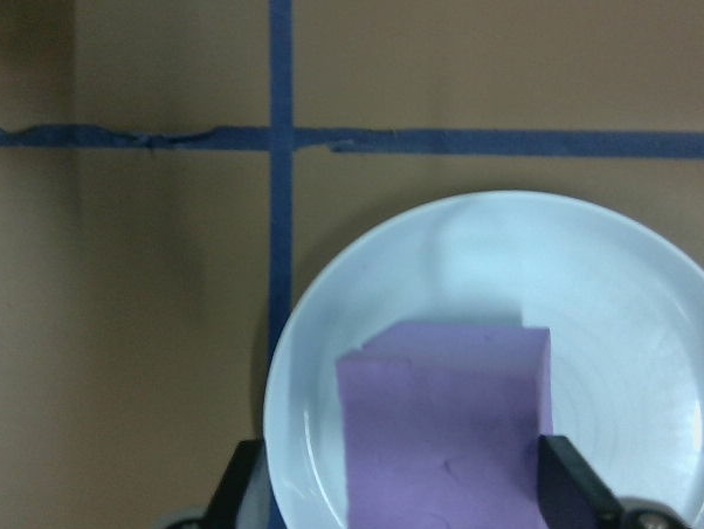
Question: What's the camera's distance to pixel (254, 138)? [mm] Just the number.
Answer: 225

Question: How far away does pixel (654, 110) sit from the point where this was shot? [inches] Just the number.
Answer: 7.8

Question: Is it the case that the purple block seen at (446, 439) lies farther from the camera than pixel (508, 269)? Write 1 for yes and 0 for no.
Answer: 0

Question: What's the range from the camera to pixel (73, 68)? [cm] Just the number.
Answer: 23.6

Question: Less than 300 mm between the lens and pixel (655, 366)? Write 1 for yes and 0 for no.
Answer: 1

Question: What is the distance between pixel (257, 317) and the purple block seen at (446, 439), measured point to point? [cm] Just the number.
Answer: 10.8

